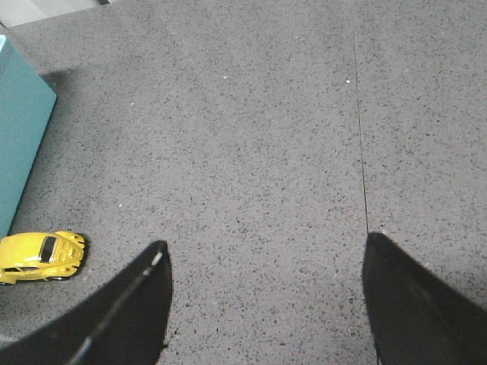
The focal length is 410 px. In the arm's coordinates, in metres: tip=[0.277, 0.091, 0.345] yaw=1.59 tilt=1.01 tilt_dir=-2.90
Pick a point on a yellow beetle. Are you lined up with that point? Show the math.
Yellow beetle: at (30, 256)
Where the gripper would land if lowered straight down: below the image
Error right in the image ≈ -0.310 m
Error up in the image ≈ 0.113 m
Image right, in the arm's axes = (cos(yaw), sin(yaw)) = (cos(1.59), sin(1.59)) = (-0.019, 1.000)
Image up, in the arm's axes = (-sin(yaw), cos(yaw)) = (-1.000, -0.019)
Move = error right × image right + error up × image up = -0.310 × (-0.019, 1.000) + 0.113 × (-1.000, -0.019) = (-0.107, -0.312) m
New position = tip + move = (0.277, 0.091) + (-0.107, -0.312) = (0.170, -0.221) m
Distance to move = √((-0.107)² + (-0.312)²) = 0.330 m
Lined up (within 0.02 m)? 0.330 ≥ 0.02, so no
